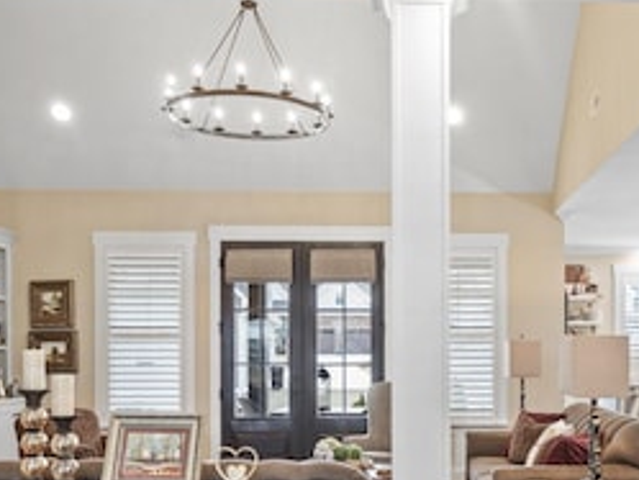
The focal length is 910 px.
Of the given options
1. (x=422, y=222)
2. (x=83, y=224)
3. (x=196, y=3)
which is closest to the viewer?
(x=422, y=222)

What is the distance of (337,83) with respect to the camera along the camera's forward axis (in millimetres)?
7815

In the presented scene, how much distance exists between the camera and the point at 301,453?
825 centimetres

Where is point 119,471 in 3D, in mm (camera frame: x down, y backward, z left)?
(814, -3237, 691)

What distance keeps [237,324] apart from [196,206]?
113cm

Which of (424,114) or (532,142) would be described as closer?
(424,114)

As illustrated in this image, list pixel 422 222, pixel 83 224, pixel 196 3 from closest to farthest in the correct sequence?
pixel 422 222 < pixel 196 3 < pixel 83 224

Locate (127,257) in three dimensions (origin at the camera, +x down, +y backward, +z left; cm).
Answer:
(19, -857, 169)

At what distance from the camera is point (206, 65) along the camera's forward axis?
7562 mm

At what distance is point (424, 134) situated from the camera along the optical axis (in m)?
3.24

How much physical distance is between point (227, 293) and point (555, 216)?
3097 millimetres

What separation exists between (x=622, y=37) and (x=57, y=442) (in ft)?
13.7

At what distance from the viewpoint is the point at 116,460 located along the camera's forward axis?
3.26 meters

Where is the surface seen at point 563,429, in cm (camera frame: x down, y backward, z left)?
(119, -550, -154)

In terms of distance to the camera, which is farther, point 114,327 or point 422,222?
point 114,327

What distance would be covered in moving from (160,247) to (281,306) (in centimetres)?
119

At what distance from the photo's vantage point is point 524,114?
25.0 ft

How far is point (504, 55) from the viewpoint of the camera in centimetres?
729

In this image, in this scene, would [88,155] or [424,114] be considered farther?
[88,155]

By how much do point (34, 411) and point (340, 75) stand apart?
4.98m

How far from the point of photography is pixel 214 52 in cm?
768

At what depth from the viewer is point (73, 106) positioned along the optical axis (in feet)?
26.7

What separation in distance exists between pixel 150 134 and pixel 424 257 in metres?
5.47
